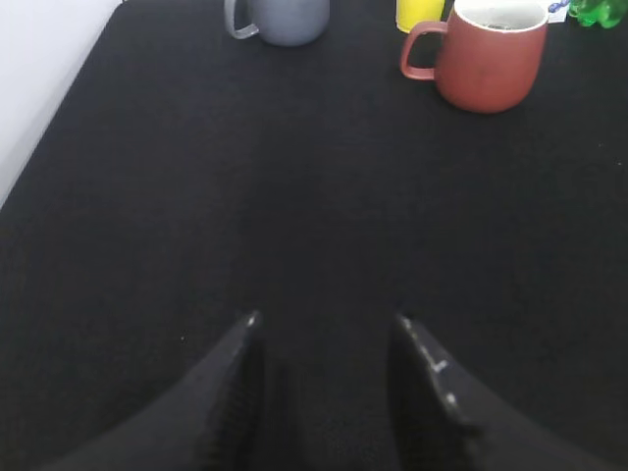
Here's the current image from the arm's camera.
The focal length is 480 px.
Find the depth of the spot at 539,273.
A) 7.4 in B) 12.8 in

B

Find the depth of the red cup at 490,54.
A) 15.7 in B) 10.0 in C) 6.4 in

A

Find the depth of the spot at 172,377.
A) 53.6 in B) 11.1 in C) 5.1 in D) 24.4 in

B

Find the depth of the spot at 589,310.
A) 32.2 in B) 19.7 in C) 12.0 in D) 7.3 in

C

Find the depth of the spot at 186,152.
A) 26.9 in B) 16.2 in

B

